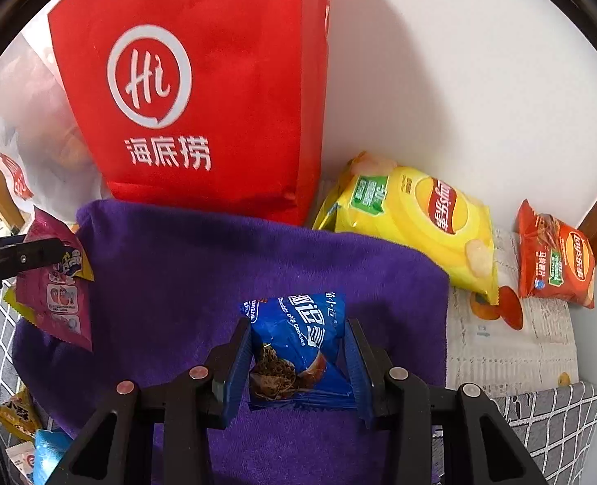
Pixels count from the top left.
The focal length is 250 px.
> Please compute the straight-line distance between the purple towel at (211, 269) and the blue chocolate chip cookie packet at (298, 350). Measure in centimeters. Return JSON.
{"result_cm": 12.8}
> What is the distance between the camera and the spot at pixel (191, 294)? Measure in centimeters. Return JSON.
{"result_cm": 18.6}
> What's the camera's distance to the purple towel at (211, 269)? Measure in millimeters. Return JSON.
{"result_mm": 201}
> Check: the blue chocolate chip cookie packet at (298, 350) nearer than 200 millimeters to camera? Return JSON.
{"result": true}
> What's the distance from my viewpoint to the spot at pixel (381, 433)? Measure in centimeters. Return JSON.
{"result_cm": 11.6}
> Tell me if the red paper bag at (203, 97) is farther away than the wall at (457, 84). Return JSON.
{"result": false}
